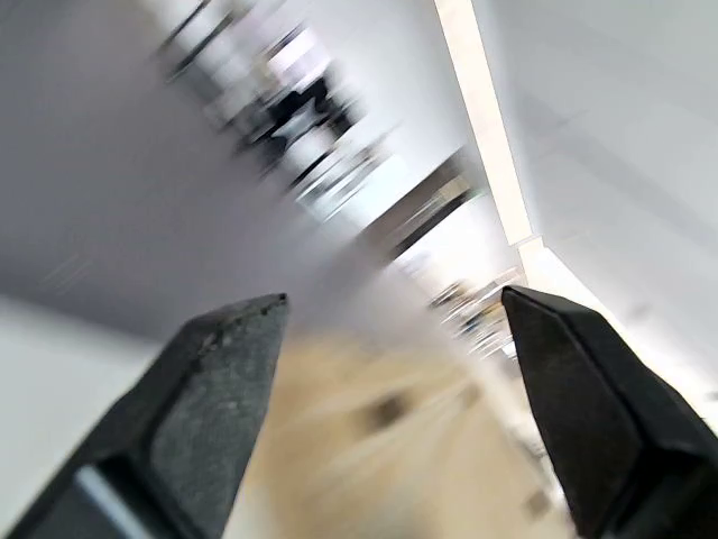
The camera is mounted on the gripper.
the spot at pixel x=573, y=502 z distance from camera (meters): 0.066
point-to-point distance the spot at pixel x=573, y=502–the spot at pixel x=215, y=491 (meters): 0.069
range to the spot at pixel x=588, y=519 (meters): 0.062
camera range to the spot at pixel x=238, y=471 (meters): 0.073
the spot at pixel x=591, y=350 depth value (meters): 0.062
